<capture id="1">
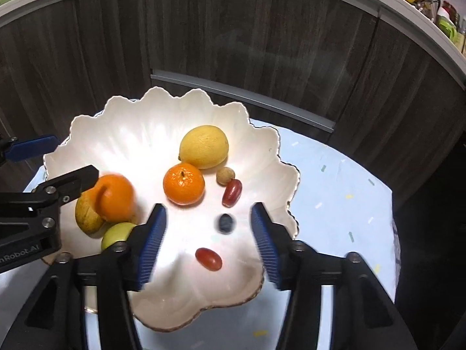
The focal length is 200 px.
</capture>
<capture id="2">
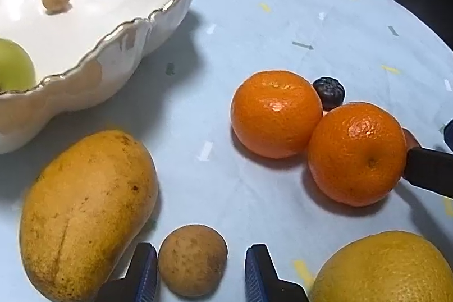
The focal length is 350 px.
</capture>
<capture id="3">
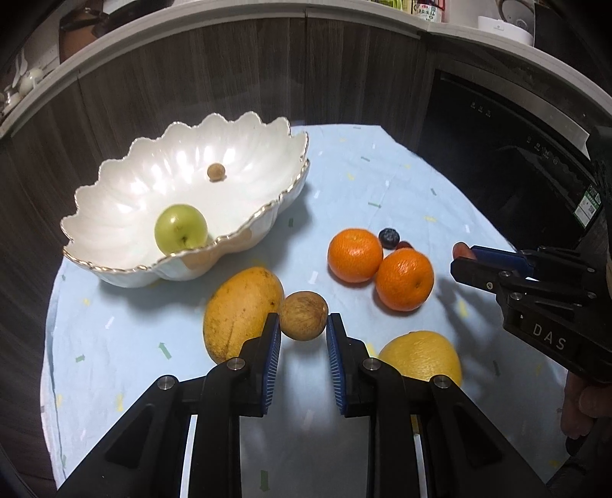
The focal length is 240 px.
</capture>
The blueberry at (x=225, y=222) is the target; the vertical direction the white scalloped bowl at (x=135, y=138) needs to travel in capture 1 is down.
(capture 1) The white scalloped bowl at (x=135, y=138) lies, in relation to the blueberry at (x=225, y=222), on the left side of it in the image.
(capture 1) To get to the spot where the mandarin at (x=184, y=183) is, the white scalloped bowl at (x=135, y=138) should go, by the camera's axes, 7.9 cm to the right, 5.4 cm down and 6.7 cm back.
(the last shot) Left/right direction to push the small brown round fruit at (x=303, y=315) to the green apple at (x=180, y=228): left.
